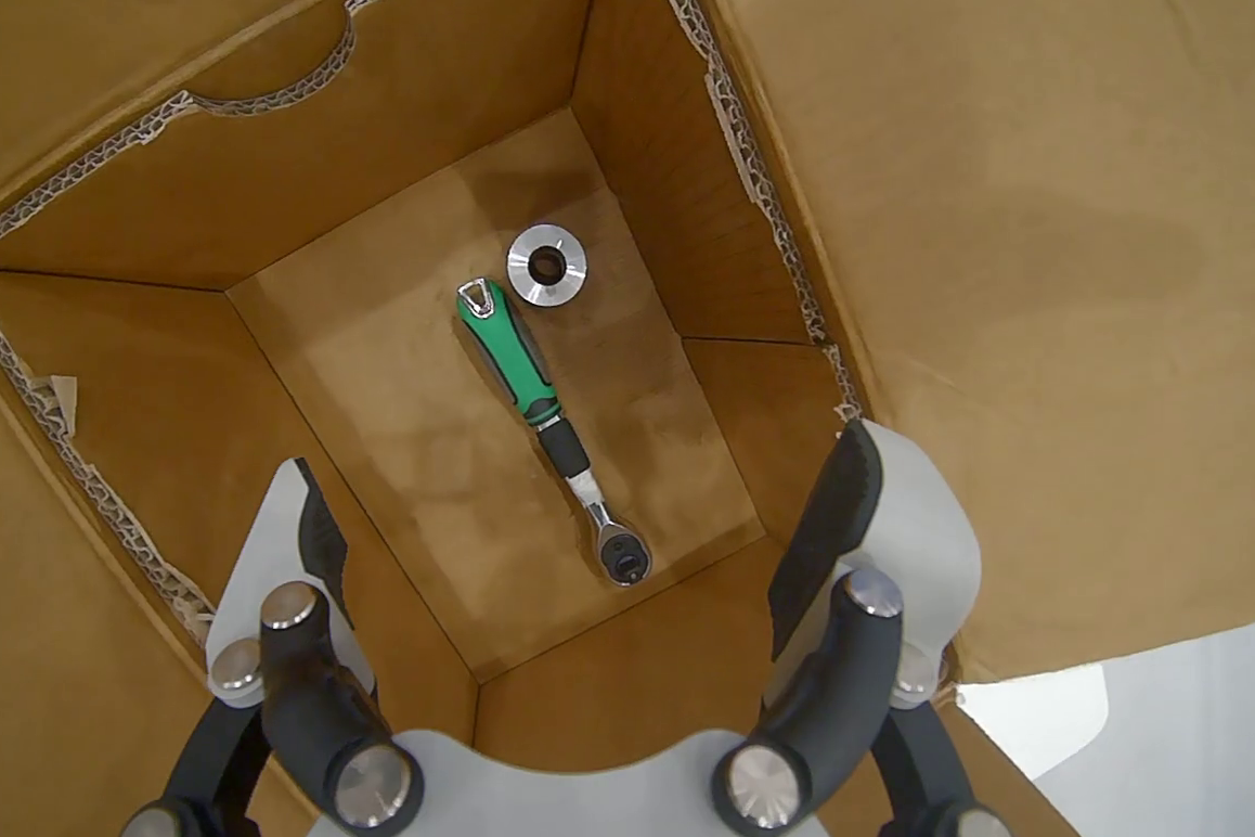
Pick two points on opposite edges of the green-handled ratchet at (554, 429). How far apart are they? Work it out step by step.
Physical span ≈ 20.4 cm
Edges: (470, 281), (639, 580)
Apparent span = √((639 − 470)² + (580 − 281)²) = 343 px
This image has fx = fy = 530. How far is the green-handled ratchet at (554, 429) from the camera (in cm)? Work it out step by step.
Depth = focal length × physical span / apparent span = 530 × 20.4 / 343 = 31.5 cm
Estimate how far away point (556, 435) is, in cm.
30.5
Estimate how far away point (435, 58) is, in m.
0.18
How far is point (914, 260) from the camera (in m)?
0.15
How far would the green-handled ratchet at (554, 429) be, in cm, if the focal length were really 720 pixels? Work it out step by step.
Depth = focal length × physical span / apparent span = 720 × 20.4 / 343 = 42.8 cm
